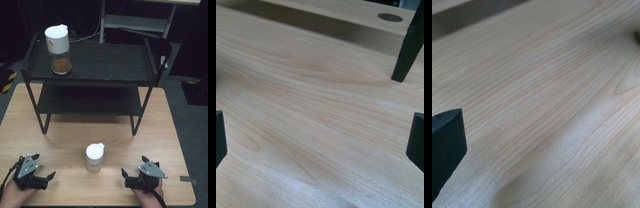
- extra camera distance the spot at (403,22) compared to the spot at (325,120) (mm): 169
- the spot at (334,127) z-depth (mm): 125
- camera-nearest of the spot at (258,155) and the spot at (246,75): spot at (258,155)
